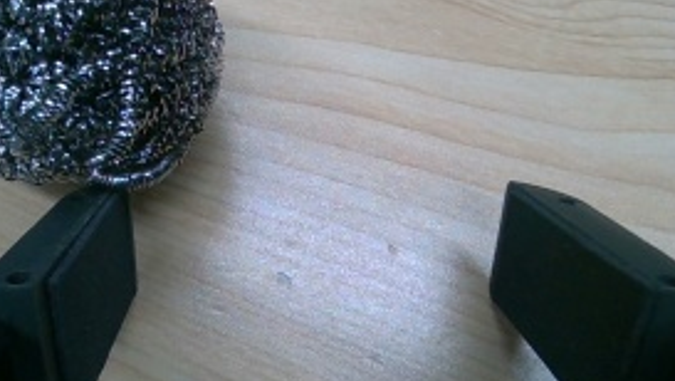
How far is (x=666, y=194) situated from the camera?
13.0cm

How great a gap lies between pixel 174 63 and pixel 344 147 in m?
0.051

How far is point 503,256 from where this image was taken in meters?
0.095

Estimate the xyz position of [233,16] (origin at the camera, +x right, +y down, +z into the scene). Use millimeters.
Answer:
(-28, -46, 141)

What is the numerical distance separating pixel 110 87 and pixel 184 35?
0.015m

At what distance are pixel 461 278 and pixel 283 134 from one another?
1.97 inches

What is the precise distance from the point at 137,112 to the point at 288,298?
0.156 feet

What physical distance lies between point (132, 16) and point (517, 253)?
2.79 inches

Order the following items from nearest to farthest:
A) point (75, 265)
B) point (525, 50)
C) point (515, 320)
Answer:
1. point (75, 265)
2. point (515, 320)
3. point (525, 50)

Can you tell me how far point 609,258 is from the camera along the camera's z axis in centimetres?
7.3

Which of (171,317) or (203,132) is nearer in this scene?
(171,317)

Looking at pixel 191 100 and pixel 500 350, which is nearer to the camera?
pixel 191 100

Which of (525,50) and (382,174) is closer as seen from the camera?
(382,174)

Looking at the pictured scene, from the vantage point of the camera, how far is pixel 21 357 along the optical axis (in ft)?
0.192

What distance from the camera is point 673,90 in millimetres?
146

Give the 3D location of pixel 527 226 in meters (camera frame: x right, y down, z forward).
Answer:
(0.029, 0.006, 0.088)

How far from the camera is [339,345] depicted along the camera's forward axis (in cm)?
10.4

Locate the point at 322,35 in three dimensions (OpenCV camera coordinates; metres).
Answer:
(-0.004, -0.040, 0.141)

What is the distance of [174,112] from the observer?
3.22 inches

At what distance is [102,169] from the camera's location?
73 mm

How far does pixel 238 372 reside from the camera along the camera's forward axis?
9.9 centimetres

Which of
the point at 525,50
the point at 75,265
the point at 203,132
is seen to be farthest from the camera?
the point at 525,50

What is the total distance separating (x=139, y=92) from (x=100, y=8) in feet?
0.044
